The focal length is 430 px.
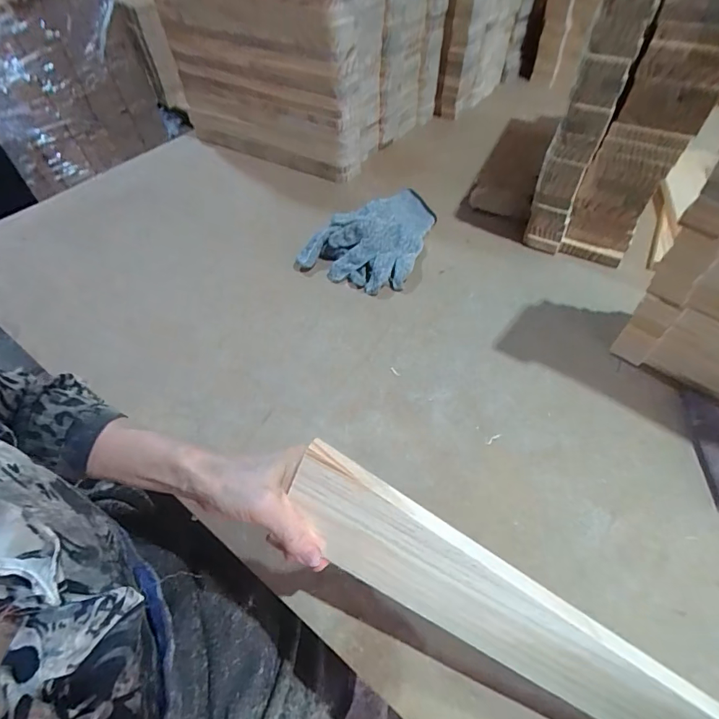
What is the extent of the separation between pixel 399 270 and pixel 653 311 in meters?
0.289

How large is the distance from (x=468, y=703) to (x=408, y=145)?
84.7 centimetres

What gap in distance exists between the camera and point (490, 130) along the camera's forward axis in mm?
939

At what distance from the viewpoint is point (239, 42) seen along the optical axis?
0.693 m

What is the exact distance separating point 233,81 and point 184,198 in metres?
0.226

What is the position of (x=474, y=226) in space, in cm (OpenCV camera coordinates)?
(18.1, -20.9, 67.0)

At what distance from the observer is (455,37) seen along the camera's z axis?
76.1 cm

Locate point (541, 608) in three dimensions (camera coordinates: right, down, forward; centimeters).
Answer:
(10.8, 14.8, 25.3)

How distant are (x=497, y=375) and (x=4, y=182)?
5.876 feet

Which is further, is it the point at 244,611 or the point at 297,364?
the point at 297,364

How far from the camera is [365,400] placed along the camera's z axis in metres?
0.461

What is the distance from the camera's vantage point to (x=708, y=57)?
0.407 metres

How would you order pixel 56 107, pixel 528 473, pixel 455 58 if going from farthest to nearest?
pixel 56 107
pixel 455 58
pixel 528 473

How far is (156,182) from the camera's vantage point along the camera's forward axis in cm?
79.2

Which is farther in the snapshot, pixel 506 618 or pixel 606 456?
pixel 606 456

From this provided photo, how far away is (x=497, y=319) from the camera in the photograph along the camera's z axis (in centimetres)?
52.7

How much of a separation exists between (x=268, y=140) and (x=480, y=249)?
456 millimetres

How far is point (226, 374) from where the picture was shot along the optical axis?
49.1 cm

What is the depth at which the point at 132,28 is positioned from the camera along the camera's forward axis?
216.9 cm

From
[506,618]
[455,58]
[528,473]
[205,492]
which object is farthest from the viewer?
[455,58]

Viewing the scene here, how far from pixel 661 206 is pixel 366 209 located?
1.197ft

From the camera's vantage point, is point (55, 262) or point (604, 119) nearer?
point (604, 119)

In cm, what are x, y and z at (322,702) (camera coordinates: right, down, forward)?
(-3.5, 31.7, 39.3)
